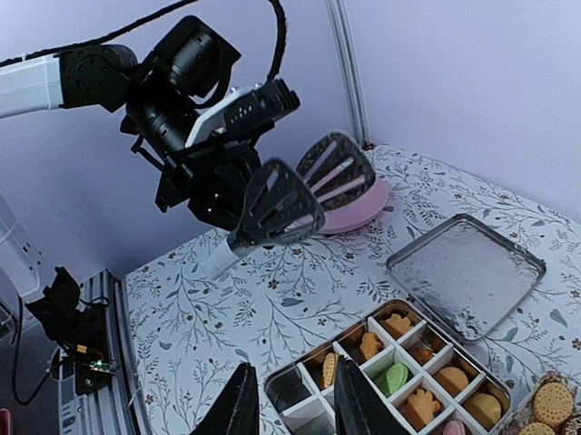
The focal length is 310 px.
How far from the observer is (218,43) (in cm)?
24.1

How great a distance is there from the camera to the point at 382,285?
41.2cm

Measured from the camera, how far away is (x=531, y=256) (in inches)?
14.05

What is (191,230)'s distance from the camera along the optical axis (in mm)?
689

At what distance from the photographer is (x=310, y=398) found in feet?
0.843

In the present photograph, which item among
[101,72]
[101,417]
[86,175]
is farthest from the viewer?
[86,175]

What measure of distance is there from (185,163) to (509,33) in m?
0.520

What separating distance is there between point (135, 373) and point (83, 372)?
98 millimetres

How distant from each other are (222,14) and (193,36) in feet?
1.259

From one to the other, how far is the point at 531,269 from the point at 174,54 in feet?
1.667

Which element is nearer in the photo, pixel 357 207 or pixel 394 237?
pixel 394 237

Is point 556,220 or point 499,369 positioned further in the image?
point 556,220

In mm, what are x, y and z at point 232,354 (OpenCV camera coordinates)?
(-78, 184, 376)

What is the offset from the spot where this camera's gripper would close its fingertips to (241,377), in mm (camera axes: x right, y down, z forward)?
(-16, -5, -13)

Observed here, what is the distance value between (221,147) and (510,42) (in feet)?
1.603

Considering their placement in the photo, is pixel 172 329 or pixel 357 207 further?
pixel 357 207

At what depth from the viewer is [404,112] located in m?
0.660

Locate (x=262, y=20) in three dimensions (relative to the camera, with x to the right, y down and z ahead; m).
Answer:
(-0.062, -0.420, 0.572)

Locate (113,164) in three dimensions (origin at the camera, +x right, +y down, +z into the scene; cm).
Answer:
(-35.6, -10.2, 54.2)

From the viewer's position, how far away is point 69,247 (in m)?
0.549

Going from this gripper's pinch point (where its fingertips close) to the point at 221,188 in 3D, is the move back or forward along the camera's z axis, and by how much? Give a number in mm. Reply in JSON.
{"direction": "forward", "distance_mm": 147}

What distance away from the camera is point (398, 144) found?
734 mm

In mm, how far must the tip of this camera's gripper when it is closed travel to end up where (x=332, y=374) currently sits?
213

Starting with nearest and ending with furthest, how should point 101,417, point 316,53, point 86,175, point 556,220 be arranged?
point 101,417
point 556,220
point 86,175
point 316,53

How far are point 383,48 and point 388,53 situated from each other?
1.6 centimetres

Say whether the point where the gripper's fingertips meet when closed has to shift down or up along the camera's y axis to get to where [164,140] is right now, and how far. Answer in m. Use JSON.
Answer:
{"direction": "up", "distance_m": 0.118}

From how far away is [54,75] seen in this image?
209mm
